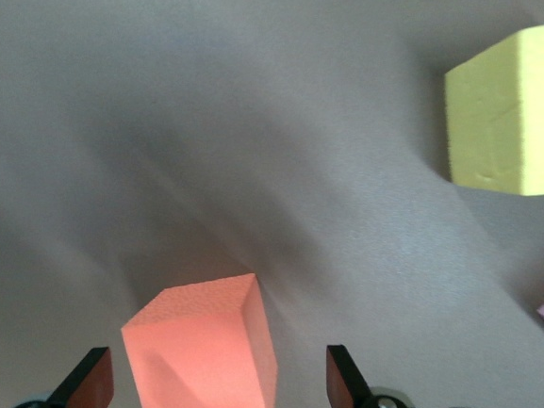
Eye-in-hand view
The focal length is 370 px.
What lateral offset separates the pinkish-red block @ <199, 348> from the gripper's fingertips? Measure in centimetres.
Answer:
0.9 centimetres left
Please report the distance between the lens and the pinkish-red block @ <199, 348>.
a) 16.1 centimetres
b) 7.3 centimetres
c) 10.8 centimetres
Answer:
a)
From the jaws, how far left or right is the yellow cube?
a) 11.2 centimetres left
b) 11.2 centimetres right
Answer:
b)
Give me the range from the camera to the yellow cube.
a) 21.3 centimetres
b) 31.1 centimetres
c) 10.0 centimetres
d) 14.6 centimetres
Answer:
d)
